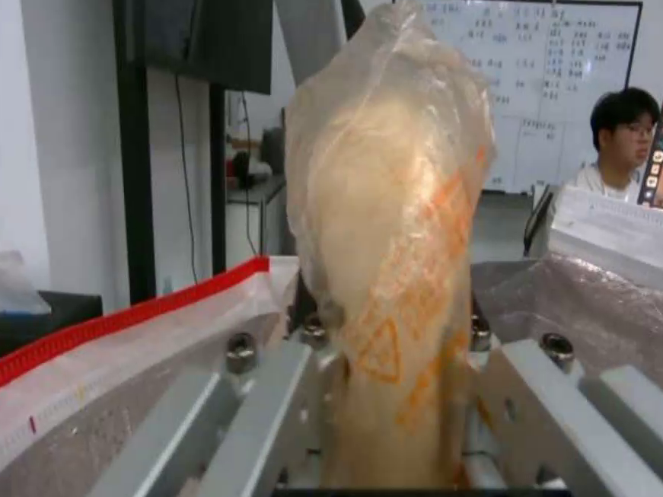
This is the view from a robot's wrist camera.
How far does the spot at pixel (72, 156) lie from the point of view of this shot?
744 mm

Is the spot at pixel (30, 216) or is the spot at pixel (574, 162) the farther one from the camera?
the spot at pixel (574, 162)

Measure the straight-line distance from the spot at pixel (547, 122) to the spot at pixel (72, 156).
2850 mm

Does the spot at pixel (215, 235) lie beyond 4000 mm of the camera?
no

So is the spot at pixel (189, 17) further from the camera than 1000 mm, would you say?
no

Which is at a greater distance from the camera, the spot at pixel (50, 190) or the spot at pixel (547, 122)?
the spot at pixel (547, 122)

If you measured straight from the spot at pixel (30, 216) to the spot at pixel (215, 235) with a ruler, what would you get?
749 mm

